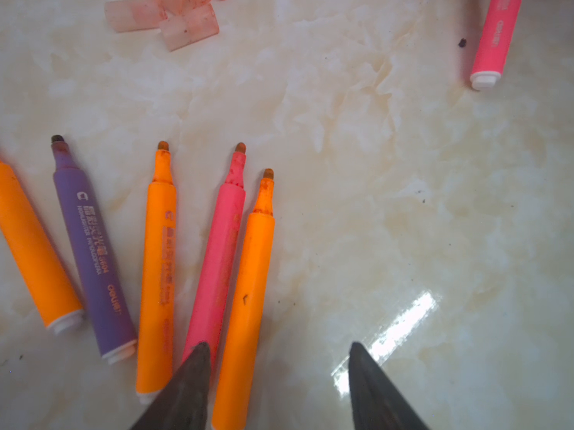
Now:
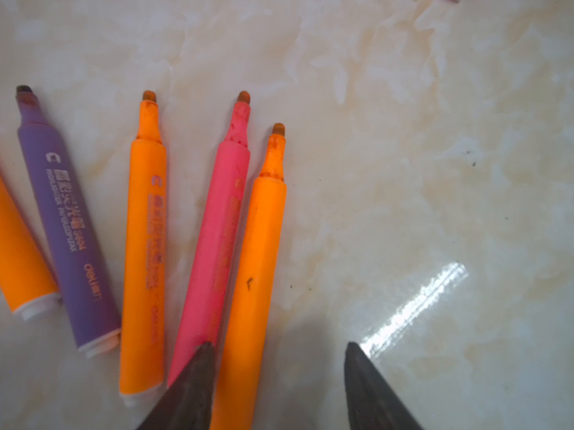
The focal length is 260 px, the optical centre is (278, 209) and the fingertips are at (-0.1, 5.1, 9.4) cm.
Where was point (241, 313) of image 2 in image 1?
[238, 324]
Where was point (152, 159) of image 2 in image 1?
[166, 198]
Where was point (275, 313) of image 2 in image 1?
[266, 324]
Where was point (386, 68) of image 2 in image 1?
[354, 124]
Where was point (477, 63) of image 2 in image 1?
[425, 121]
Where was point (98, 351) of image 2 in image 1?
[118, 358]
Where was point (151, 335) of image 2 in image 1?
[163, 343]
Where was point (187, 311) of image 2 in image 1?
[193, 323]
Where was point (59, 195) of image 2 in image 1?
[88, 227]
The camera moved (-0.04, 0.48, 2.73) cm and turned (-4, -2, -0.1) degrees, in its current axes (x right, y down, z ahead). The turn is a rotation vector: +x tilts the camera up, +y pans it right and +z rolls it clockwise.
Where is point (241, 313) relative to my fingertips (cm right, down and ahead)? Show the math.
In image 1: (238, 324)
Lens distortion: small, but non-square pixels can throw off triangulation
Depth ≈ 9.9 cm
Right of the camera ≈ -1.4 cm
Down from the camera ≈ 3.7 cm
Offset = (right, down, depth) − fingertips = (-1.4, 3.7, 9.9) − (-0.1, 5.1, 9.4) = (-1.3, -1.4, 0.5) cm
Between the fingers? maybe
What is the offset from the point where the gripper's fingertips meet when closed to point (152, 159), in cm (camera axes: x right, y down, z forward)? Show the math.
In image 1: (166, 198)
Lens distortion: small
Without the rotation = (166, 198) rotated by (4, 2, 0.1) degrees = (176, 180)
Disparity in x = 176 − 152 = 24 px
Pixels from centre = 176 − 278 = -102 px
Depth = (focal length × move right − pixels from centre × move ahead) / disparity = (260 × (-0.04) − (-102) × 2.73) / 24 = (-10.4 − (-278.46)) / 24 = 268.06 / 24 = 11.2 cm
Right of the camera ≈ -5.4 cm
Down from the camera ≈ -2.0 cm
Offset = (right, down, depth) − fingertips = (-5.4, -2.0, 11.2) − (-0.1, 5.1, 9.4) = (-5.3, -7.1, 1.8) cm
Between the fingers? no
